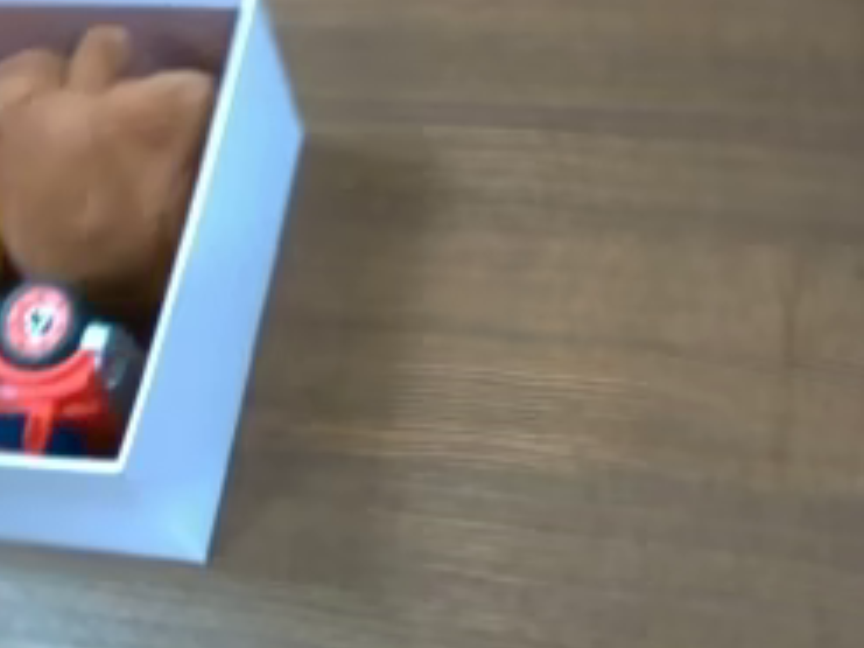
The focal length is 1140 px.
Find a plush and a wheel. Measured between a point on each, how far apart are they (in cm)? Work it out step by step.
Plush: at (78, 134), depth ≈ 40.0 cm
Wheel: at (40, 327), depth ≈ 38.1 cm
Difference in the image plane ≈ 6.8 cm
Depth difference = 40.0 − 38.1 = 1.9 cm
Total distance = √(difference in the image plane² + depth difference²) = √(6.8² + 1.9²) = 7.1 cm
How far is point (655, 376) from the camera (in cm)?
41.7
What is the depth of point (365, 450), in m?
0.416
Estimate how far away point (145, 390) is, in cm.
33.4
